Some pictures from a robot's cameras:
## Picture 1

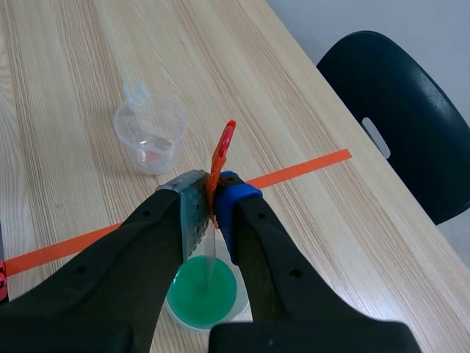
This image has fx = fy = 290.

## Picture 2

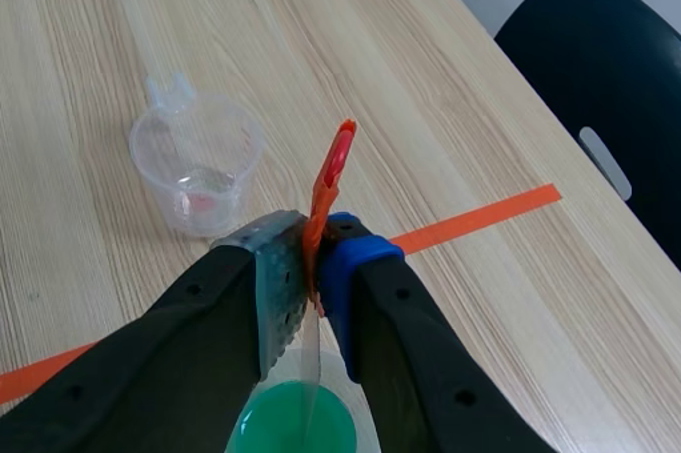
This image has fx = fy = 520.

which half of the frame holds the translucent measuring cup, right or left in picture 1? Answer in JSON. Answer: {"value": "left"}
